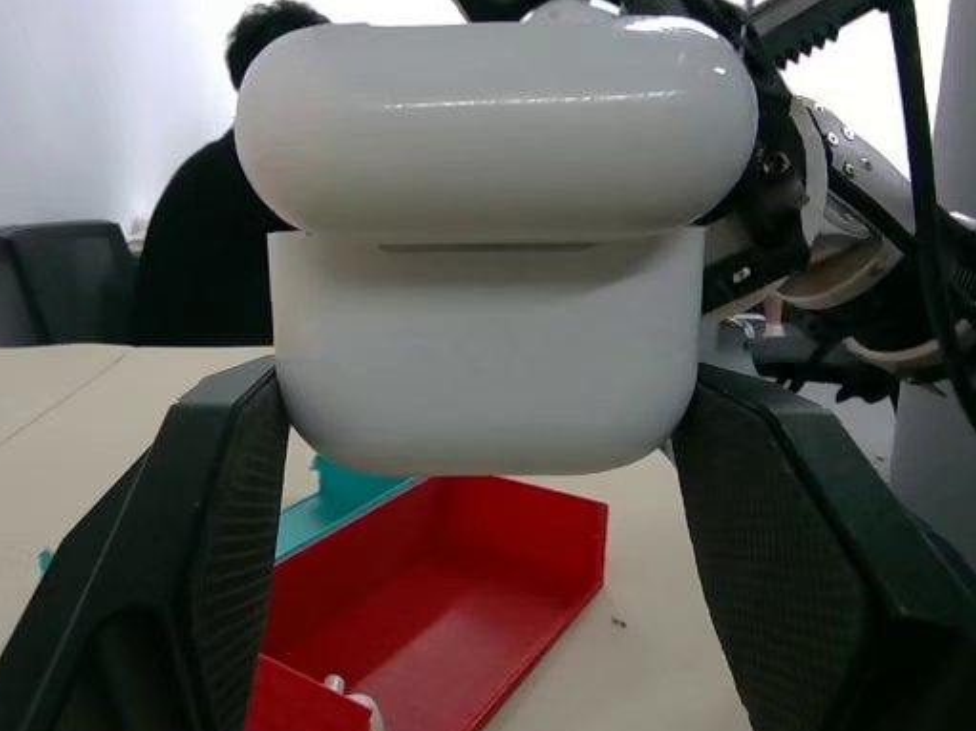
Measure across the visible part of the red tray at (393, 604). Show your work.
True size ≈ 8.9 cm
Edge pixels: (320, 542), (505, 699)
Apparent size = √((505 − 320)² + (699 − 542)²) = 243 px
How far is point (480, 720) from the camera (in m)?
0.247
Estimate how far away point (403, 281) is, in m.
0.085
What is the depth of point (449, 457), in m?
0.088
